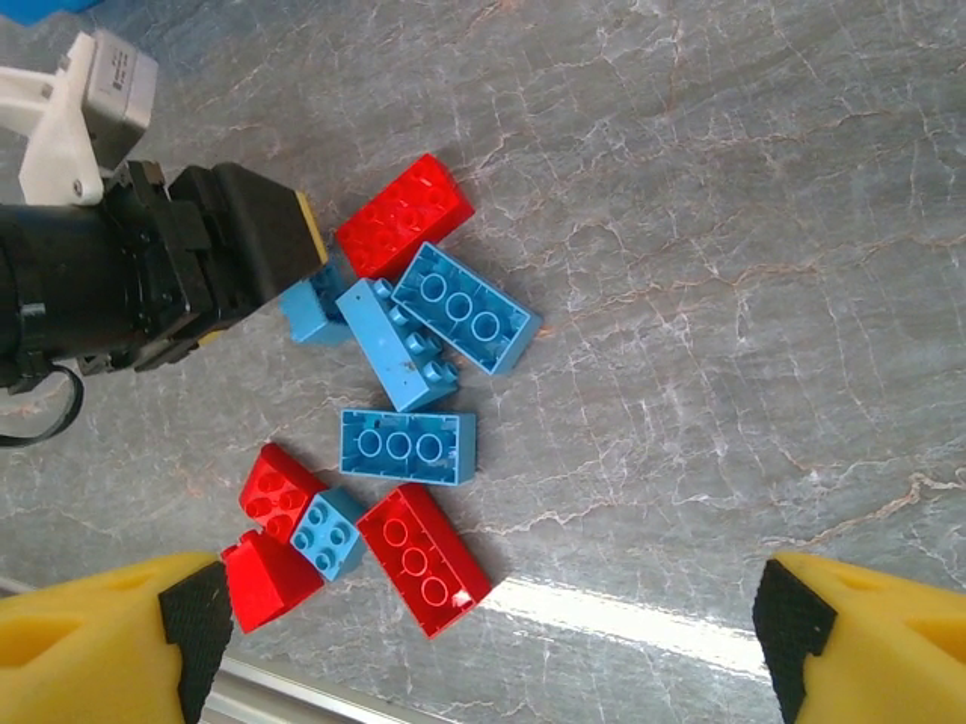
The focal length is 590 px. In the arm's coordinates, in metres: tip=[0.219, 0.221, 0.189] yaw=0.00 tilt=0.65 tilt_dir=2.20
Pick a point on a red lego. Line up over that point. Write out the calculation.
Red lego: at (408, 531)
Spot straight below the gripper: (657, 459)
Offset right in the image ≈ -0.109 m
Offset up in the image ≈ -0.036 m
Image right, in the arm's axes = (cos(yaw), sin(yaw)) = (cos(0.00), sin(0.00)) = (1.000, 0.000)
Image up, in the arm's axes = (-sin(yaw), cos(yaw)) = (0.000, 1.000)
Move = offset right × image right + offset up × image up = -0.109 × (1.000, 0.000) + (-0.036) × (0.000, 1.000) = (-0.109, -0.036) m
Goal = tip + move = (0.219, 0.221) + (-0.109, -0.036) = (0.110, 0.185) m
Distance to move = √((-0.109)² + (-0.036)²) = 0.115 m
Lined up to begin with (within 0.02 m)? 0.115 ≥ 0.02, so no
